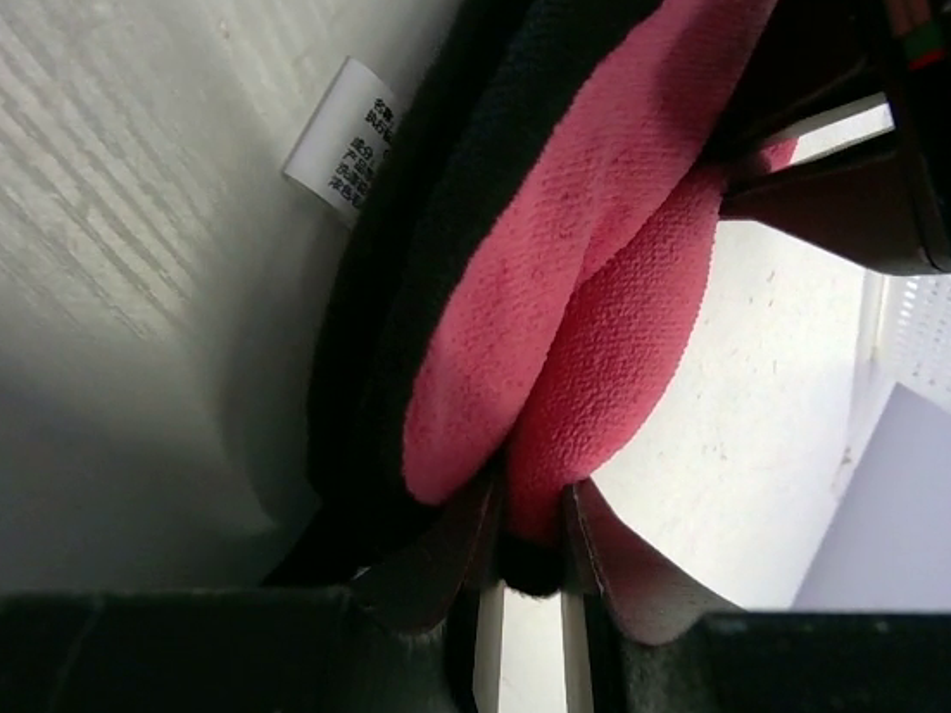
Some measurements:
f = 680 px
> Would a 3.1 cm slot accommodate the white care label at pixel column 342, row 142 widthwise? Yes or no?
yes
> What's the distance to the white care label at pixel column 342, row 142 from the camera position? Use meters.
0.101 m
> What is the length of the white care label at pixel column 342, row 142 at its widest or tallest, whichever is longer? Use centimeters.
2.0 cm
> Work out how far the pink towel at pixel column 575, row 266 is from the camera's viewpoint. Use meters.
0.117 m
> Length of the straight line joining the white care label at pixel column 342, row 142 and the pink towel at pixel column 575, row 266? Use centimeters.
4.2 cm
